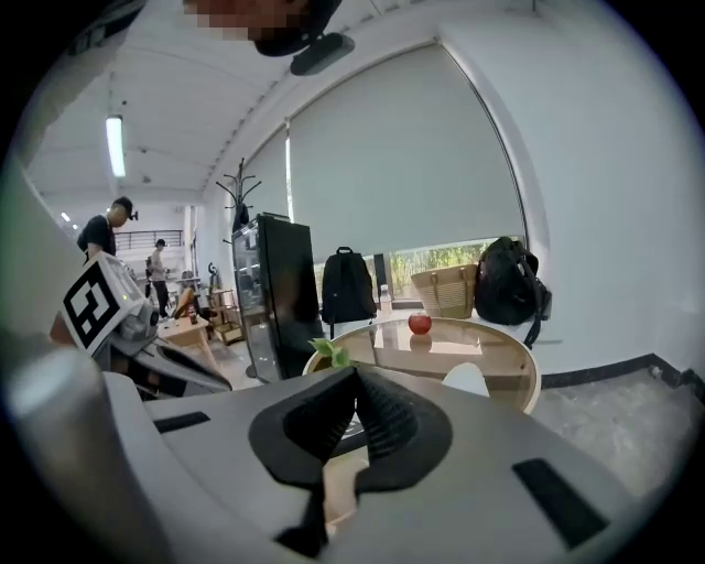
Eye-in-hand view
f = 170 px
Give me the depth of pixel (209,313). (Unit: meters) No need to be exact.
2.22 m
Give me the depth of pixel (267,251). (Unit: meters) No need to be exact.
0.85 m
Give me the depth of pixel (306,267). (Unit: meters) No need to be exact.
1.12 m
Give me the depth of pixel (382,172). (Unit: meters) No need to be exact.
1.04 m
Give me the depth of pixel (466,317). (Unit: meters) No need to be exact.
0.77 m
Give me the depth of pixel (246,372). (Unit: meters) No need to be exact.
1.15 m
